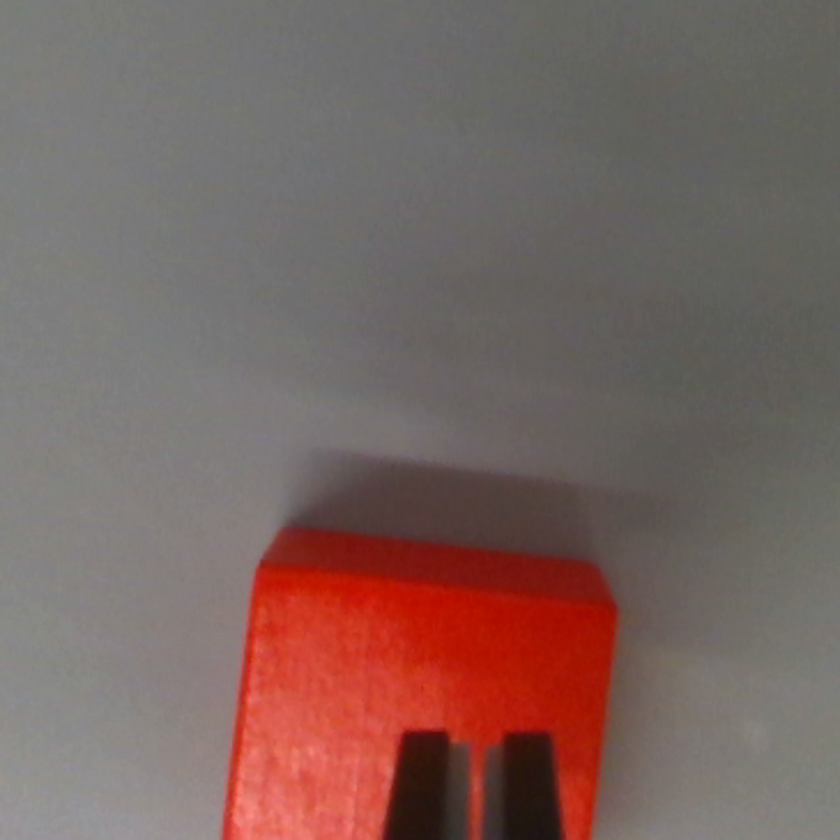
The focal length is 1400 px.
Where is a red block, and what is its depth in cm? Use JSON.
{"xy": [383, 638], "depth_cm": 16.8}
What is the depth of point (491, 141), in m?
0.183
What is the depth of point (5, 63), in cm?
18.1
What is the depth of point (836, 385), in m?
0.186
